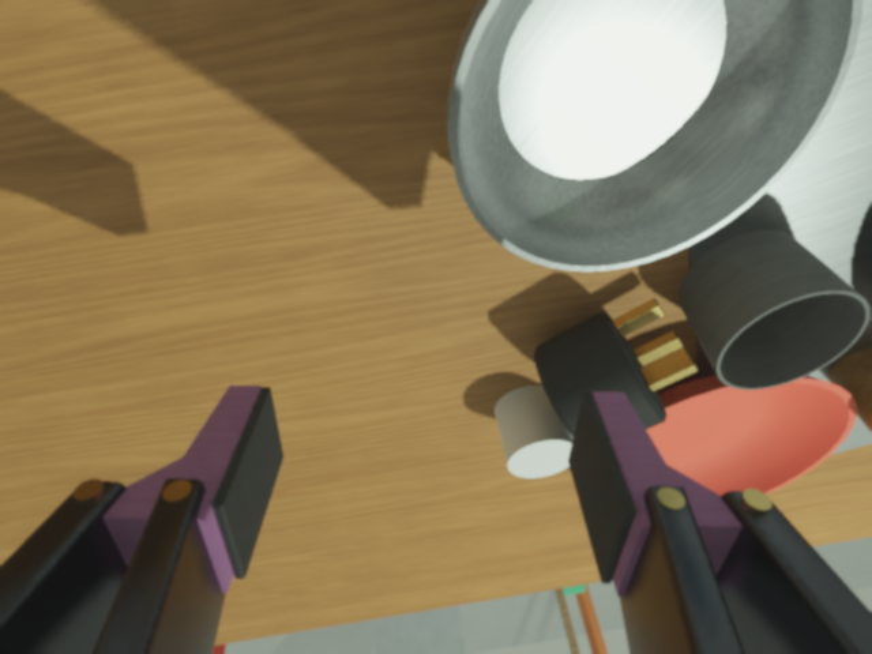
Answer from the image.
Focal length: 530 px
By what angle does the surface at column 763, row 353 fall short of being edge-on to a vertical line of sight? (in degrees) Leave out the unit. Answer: 3
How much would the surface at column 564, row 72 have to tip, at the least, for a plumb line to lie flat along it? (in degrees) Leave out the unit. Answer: 90
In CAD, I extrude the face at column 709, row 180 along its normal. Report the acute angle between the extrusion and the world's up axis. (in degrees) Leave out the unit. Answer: 61
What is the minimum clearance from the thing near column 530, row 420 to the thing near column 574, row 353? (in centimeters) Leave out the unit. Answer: 0.8
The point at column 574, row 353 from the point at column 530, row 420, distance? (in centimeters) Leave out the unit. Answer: 4.5
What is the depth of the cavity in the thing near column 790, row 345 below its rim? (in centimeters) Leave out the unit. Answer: 2.9
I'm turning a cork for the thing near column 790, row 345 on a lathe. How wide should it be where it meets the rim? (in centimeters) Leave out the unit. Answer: 4.4
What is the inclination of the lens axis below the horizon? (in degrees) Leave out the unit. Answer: 44
